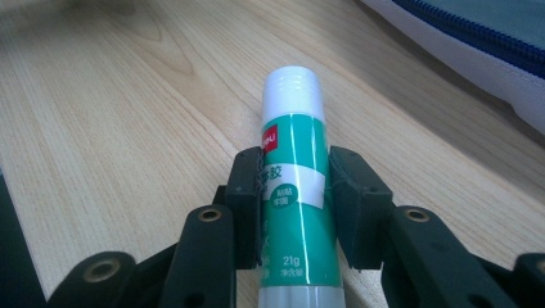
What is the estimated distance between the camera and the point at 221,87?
0.145m

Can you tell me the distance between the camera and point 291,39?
16.1 centimetres

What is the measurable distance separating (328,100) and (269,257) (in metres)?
0.085

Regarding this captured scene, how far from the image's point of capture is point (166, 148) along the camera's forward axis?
127mm

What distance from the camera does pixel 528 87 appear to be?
9.8 cm

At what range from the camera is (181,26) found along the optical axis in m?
0.174

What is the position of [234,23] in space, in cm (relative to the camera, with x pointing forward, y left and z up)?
(17.2, 2.3, 8.0)

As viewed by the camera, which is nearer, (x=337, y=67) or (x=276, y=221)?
(x=276, y=221)

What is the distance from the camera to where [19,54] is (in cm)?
16.9

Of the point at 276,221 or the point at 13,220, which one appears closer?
the point at 276,221

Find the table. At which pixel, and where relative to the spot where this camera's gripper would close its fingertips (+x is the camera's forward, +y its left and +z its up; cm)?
(115,116), offset (2.7, 8.7, 2.5)

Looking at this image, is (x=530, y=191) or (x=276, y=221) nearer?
(x=276, y=221)

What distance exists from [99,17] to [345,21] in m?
0.160

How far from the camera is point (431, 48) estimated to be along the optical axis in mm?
127

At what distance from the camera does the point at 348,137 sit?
0.409ft

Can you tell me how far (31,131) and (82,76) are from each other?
40 mm

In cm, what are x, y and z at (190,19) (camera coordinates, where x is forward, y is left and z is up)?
(17.7, 5.2, 8.5)

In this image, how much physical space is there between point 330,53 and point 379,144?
0.203ft
